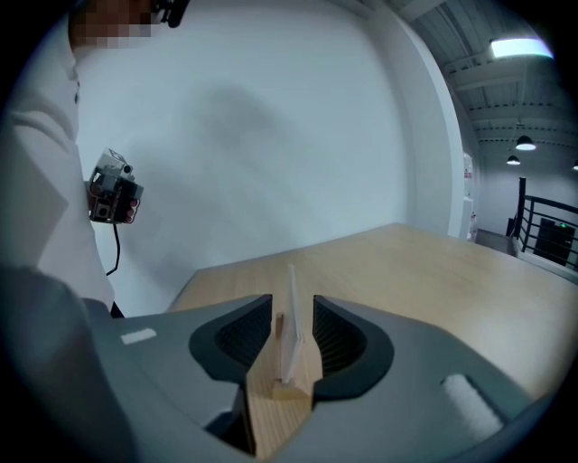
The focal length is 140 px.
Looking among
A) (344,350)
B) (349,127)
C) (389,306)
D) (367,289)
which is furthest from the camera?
(349,127)

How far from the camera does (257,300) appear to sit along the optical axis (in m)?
0.094

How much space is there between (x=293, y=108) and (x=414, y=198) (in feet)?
2.907

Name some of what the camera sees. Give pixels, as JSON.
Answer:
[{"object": "small wooden holder", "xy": [291, 391]}, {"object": "white card", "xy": [291, 339]}]

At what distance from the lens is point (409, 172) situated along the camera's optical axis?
64.1 cm

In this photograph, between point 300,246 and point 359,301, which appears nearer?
point 359,301

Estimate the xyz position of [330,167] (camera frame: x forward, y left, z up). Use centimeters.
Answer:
(50.3, -16.1, 24.5)

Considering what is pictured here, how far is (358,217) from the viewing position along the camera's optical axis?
0.593 meters

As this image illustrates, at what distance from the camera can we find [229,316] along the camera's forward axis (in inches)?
2.65

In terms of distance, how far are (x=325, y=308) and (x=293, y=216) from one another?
434 mm

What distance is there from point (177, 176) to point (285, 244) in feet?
1.513

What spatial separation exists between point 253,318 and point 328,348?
0.060 meters

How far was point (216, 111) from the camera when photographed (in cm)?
34.7

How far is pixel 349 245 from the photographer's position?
1.650 ft

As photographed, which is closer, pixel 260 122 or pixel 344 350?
pixel 344 350

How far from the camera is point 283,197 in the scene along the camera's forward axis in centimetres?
48.1

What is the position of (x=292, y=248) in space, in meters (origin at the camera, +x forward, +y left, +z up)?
(0.536, -0.010, -0.074)

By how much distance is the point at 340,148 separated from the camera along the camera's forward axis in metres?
0.495
